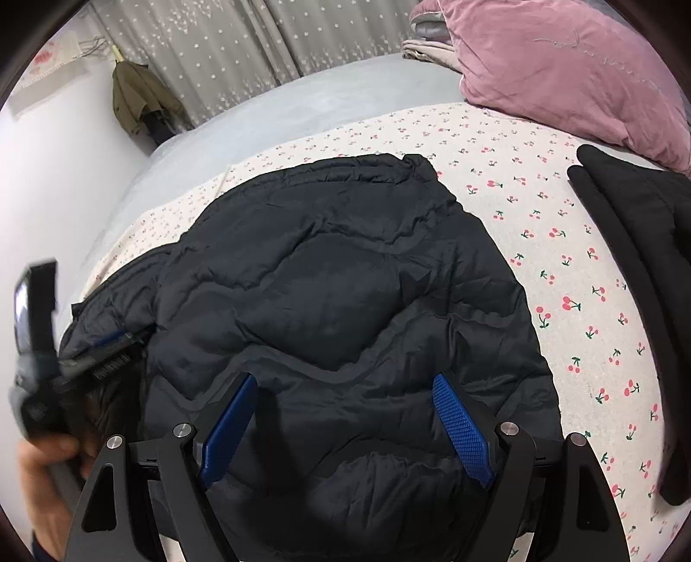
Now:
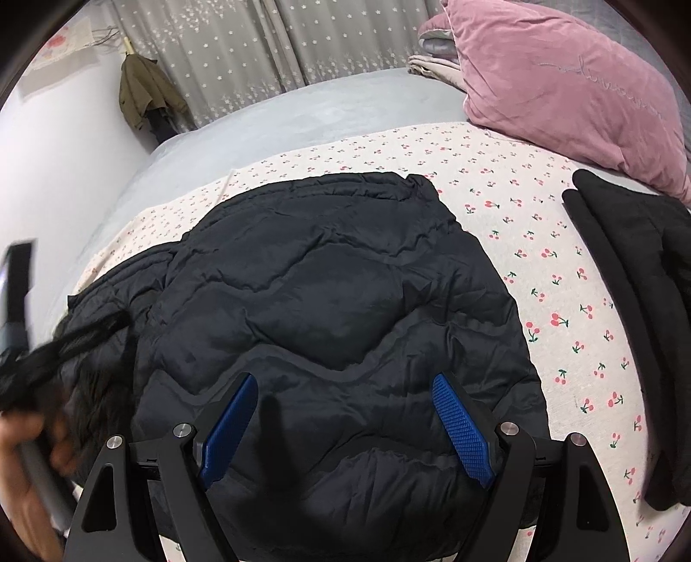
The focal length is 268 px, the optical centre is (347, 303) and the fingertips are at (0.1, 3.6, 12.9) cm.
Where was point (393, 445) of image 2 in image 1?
[394, 448]
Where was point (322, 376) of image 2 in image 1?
[316, 377]
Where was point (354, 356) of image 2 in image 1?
[349, 355]
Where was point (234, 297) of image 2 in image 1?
[225, 296]
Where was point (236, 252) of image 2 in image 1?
[227, 249]
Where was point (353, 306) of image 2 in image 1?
[346, 300]
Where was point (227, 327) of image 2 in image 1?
[218, 329]
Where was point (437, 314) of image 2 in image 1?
[438, 306]
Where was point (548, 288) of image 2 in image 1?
[558, 270]
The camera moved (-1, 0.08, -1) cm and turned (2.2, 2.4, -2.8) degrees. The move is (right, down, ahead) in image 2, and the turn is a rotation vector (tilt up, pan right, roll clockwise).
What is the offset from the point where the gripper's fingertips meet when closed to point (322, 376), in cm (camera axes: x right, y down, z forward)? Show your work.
Match in image 1: (316, 377)
Lens distortion: small
Without the rotation = (316, 377) rotated by (-2.2, -2.4, 2.8) degrees = (300, 387)
Shift in x = 300 - 322 = -22 px
Pixels from centre = 300 - 347 = -47 px
Depth = (focal length * move right - pixels from centre * move ahead) / shift = (268 * (-1) - (-47) * (-1)) / (-22) = (-268 - 47) / (-22) = -315 / (-22) = 14.3 cm
Right of the camera = (x - centre x) * depth / focal length = (322 - 347) * 14.3 / 268 = -1.3 cm
Down from the camera = (y - centre y) * depth / focal length = (376 - 303) * 14.3 / 268 = 3.9 cm
From the fingertips = (right, down, depth) - fingertips = (-1.3, 3.9, 14.3) - (0.1, 3.6, 12.9) = (-1.4, 0.3, 1.4) cm
Between the fingers? maybe
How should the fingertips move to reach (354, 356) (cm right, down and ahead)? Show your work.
Match in image 1: (349, 355)
Lens distortion: small
Without the rotation = (349, 355) rotated by (-2.2, -2.4, 2.8) degrees = (335, 366)
Shift in x = 335 - 354 = -19 px
Pixels from centre = 335 - 347 = -12 px
Depth = (focal length * move right - pixels from centre * move ahead) / shift = (268 * (-1) - (-12) * (-1)) / (-19) = (-268 - 12) / (-19) = -280 / (-19) = 14.7 cm
Right of the camera = (x - centre x) * depth / focal length = (354 - 347) * 14.7 / 268 = 0.4 cm
Down from the camera = (y - centre y) * depth / focal length = (356 - 303) * 14.7 / 268 = 2.9 cm
From the fingertips = (right, down, depth) - fingertips = (0.4, 2.9, 14.7) - (0.1, 3.6, 12.9) = (0.3, -0.7, 1.8) cm
Between the fingers? no
